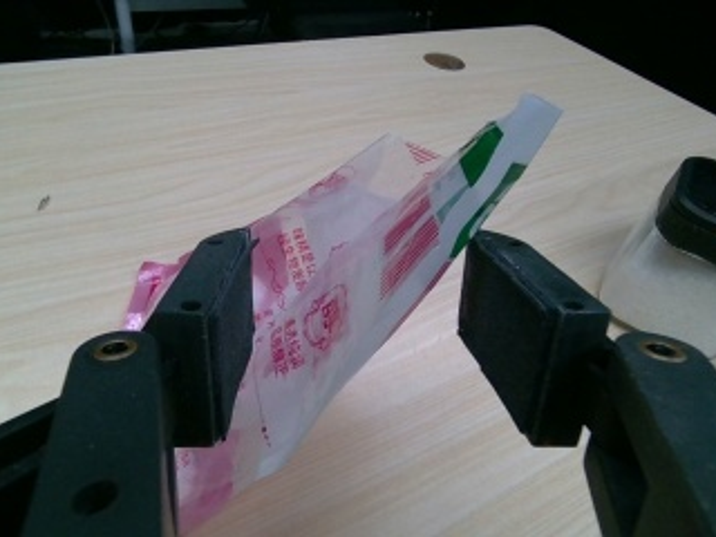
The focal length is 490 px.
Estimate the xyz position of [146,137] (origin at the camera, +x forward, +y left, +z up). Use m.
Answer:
(0.370, 0.166, 0.103)

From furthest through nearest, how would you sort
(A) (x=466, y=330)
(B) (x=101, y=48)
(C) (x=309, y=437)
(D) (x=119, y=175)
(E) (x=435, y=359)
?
(B) (x=101, y=48) → (D) (x=119, y=175) → (E) (x=435, y=359) → (C) (x=309, y=437) → (A) (x=466, y=330)

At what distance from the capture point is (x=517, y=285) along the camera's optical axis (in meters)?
0.086

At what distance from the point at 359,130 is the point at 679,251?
0.854 feet

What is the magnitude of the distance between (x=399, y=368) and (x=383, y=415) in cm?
3.0

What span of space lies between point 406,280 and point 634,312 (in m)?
0.255

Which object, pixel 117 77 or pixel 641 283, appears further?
pixel 117 77

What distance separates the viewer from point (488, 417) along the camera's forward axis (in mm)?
252

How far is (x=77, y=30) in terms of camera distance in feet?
4.645

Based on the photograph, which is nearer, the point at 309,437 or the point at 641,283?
the point at 309,437

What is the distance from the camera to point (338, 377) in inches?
4.82

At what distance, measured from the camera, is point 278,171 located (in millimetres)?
368

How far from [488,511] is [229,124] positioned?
33.9cm

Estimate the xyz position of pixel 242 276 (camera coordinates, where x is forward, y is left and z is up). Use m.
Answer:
(0.094, 0.023, -0.002)

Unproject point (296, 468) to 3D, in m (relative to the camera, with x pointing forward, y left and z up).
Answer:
(0.215, 0.028, -0.090)

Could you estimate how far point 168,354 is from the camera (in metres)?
0.076

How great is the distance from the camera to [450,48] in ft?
2.009

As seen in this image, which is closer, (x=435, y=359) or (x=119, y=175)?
(x=435, y=359)

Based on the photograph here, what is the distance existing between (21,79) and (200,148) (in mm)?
187

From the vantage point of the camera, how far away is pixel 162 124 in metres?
0.388

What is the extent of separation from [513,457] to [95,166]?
32.5 centimetres

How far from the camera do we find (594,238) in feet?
1.237

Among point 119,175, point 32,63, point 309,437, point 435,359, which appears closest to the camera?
point 309,437
